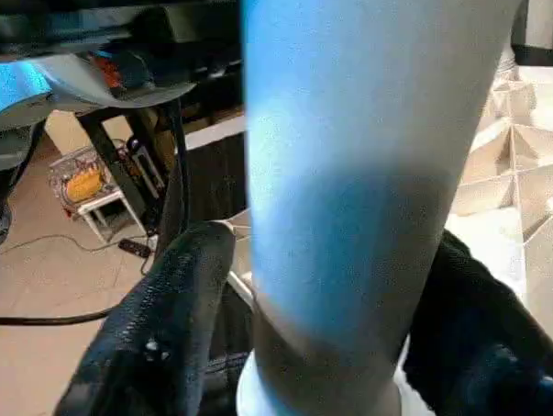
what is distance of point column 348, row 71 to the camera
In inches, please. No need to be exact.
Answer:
2
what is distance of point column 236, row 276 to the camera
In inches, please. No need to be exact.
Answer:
16
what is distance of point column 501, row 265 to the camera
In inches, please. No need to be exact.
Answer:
13
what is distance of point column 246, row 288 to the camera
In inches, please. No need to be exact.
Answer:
16
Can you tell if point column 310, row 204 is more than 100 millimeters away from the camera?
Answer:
No.
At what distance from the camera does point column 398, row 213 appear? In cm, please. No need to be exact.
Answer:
6
